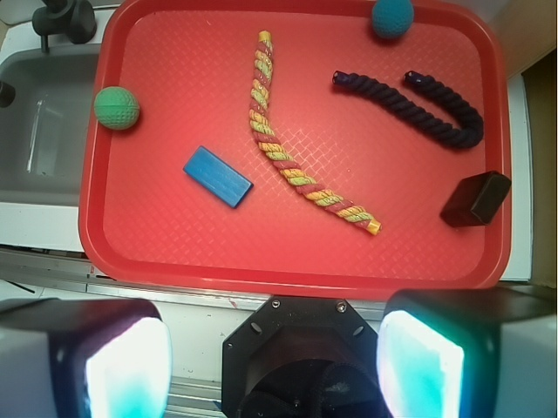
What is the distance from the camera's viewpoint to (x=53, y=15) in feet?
0.871

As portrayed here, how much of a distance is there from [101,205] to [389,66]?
32.7cm

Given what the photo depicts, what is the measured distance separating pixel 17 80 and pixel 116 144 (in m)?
0.169

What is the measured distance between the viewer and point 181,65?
0.296 m

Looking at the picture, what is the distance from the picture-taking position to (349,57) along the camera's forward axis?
289 mm

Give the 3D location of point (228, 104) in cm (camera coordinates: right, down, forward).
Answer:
(-3.7, -11.0, 29.1)

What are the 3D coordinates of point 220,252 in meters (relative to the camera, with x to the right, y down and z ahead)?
(-0.044, 0.039, 0.280)

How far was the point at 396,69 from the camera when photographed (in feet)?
0.938

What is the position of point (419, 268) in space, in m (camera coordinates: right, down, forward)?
(0.148, 0.053, 0.270)

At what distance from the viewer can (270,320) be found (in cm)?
25.7

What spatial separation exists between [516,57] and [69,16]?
1.516 feet

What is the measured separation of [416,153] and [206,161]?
0.207 metres

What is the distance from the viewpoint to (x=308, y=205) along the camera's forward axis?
0.280 m

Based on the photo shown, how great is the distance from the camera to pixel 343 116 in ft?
0.934

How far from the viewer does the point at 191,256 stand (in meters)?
0.280

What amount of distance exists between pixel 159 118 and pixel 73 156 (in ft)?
0.355

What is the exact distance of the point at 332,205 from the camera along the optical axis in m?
0.271

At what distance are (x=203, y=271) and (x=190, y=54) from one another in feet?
0.739
